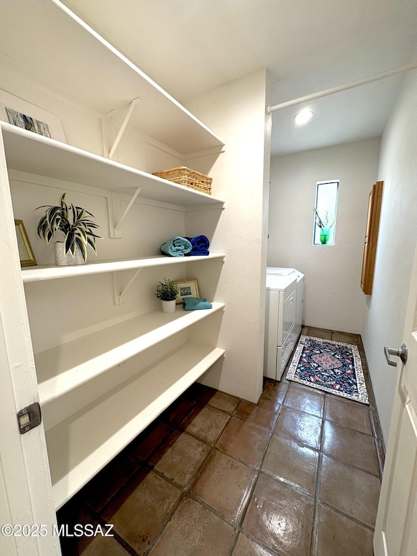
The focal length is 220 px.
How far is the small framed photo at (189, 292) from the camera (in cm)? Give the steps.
Endpoints: (176, 299), (200, 296)
Actual size ≈ 20.4 cm
Size in pixels = √((200 − 176)² + (299 − 296)²) = 24 px
Distance from the camera = focal length × actual size ÷ size in pixels = 220 × 20.4 ÷ 24 = 187.0 cm
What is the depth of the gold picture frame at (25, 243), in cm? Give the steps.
Endpoints: (20, 219), (28, 266)
Actual size ≈ 20.0 cm
Size in pixels = √((28 − 20)² + (266 − 219)²) = 48 px
Distance from the camera = focal length × actual size ÷ size in pixels = 220 × 20.0 ÷ 48 = 91.7 cm
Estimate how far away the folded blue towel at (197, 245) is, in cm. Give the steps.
Endpoints: (187, 239), (208, 239)
Actual size ≈ 16.3 cm
Size in pixels = 208 − 187 = 21 px
Distance from the camera = focal length × actual size ÷ size in pixels = 220 × 16.3 ÷ 21 = 170.8 cm
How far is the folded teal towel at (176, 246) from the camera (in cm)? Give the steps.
Endpoints: (160, 247), (192, 246)
Actual size ≈ 22.0 cm
Size in pixels = √((192 − 160)² + (247 − 246)²) = 32 px
Distance from the camera = focal length × actual size ÷ size in pixels = 220 × 22.0 ÷ 32 = 151.2 cm
